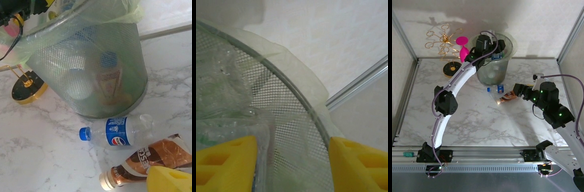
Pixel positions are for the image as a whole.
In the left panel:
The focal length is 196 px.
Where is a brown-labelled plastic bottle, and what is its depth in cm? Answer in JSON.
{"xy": [149, 160], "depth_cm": 31.8}
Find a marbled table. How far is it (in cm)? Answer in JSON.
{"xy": [25, 173], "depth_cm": 49.7}
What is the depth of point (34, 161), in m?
0.505
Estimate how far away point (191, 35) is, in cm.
49.9
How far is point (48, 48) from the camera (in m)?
0.292
